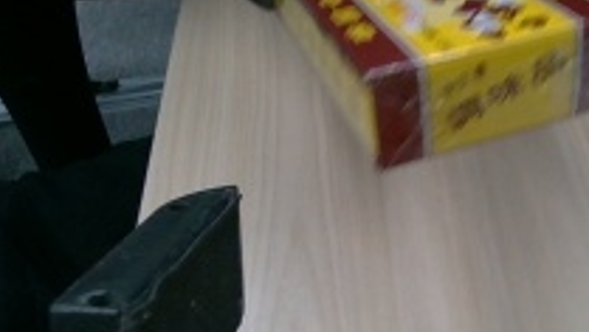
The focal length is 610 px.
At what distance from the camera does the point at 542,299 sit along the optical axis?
20.6 centimetres

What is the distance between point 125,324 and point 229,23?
0.309 metres

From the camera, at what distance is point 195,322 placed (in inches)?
3.17

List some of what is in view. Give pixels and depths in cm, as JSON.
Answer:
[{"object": "box", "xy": [446, 29], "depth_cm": 13.9}]

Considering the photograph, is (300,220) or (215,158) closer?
(300,220)

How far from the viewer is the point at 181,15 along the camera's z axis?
1.222ft

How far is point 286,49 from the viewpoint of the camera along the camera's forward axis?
333mm

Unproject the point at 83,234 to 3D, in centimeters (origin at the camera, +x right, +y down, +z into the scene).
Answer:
(-11.7, 3.9, 37.2)

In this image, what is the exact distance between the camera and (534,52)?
0.433 ft

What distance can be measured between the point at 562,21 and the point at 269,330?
5.90 inches

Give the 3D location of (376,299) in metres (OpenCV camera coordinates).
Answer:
(0.030, 0.049, 0.223)

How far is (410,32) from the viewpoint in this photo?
0.462 ft

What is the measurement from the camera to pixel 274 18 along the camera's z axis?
1.162 ft

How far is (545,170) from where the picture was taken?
0.793 ft

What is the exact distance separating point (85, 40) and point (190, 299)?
1.588 metres

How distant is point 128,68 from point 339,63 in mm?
1372

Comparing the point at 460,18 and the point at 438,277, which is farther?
the point at 438,277

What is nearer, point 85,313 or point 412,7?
point 85,313
